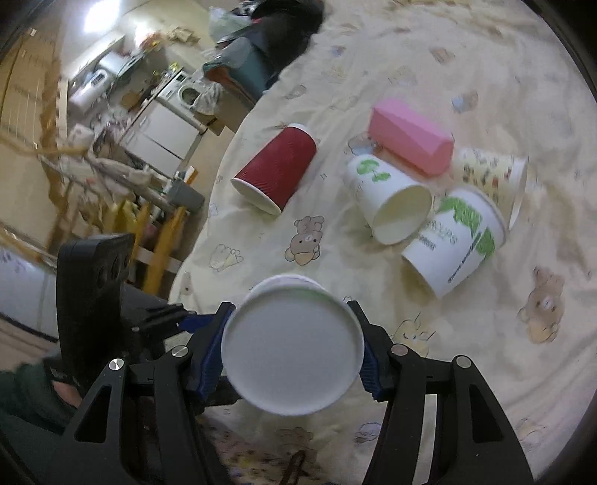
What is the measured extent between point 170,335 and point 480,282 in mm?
281

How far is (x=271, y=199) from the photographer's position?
0.284m

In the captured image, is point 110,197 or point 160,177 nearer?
point 110,197

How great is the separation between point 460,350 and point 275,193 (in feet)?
0.883

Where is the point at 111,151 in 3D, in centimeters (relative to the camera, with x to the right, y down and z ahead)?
(-182.0, -99.7, 167.5)

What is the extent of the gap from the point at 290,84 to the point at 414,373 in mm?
534

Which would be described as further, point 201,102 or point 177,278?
point 201,102

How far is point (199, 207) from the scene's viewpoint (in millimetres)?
1532

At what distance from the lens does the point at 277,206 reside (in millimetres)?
296

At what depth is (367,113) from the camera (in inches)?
11.90

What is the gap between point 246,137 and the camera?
0.390 meters

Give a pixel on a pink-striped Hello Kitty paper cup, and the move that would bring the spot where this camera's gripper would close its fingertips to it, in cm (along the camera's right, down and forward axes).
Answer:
(293, 343), offset (0.1, 0.0, -4.8)

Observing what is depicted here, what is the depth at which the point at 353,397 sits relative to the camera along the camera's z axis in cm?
17.1

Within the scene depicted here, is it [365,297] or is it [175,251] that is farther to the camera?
[175,251]

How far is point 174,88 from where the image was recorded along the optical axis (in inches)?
76.51

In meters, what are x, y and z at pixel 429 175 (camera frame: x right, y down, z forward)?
(0.158, -0.082, 0.214)

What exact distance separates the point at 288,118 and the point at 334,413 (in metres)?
0.441

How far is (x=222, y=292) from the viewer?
0.958 feet
